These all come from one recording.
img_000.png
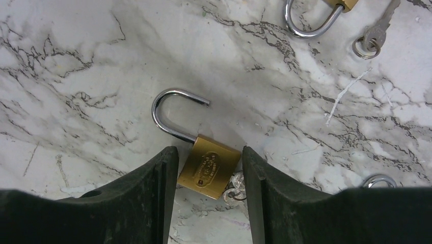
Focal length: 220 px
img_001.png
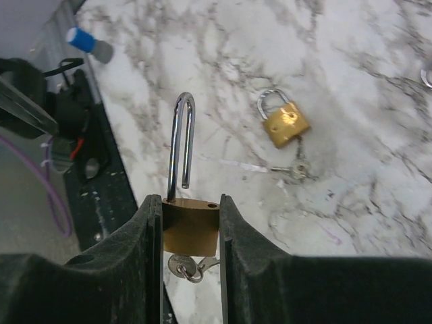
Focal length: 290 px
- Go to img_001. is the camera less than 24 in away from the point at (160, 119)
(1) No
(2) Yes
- 2
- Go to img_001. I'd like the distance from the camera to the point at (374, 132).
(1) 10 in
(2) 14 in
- 1
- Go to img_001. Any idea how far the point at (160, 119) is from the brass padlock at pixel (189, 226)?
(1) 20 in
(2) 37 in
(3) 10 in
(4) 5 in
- 3
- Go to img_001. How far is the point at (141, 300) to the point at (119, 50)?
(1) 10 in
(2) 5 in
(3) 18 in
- 3
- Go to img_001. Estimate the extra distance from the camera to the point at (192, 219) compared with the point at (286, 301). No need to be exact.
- 4 in.
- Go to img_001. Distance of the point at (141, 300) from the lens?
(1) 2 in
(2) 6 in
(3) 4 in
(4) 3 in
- 4
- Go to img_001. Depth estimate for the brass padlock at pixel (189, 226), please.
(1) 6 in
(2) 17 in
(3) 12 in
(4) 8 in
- 1
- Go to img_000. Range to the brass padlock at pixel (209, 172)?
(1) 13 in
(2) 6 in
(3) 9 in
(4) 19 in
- 2
